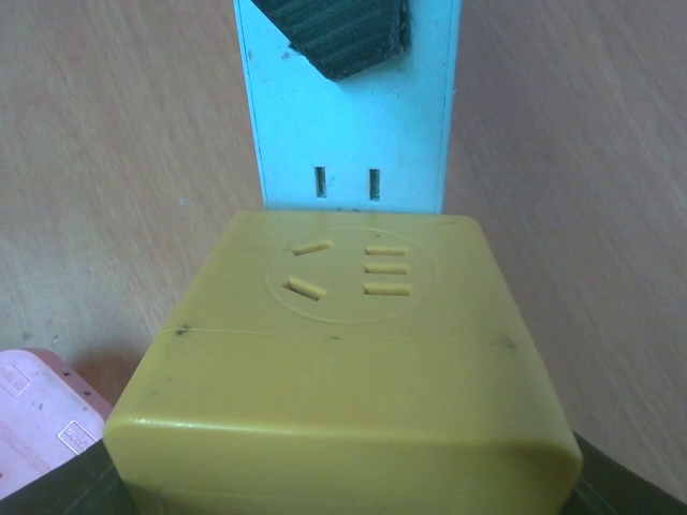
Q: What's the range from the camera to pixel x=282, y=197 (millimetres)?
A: About 101 mm.
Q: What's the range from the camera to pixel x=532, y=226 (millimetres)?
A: About 265 mm.
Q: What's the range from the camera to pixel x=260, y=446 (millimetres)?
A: About 49 mm.
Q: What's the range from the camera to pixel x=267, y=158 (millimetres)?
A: About 97 mm.
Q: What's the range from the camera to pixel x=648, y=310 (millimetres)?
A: About 263 mm.
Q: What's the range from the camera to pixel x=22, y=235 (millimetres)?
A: About 228 mm.
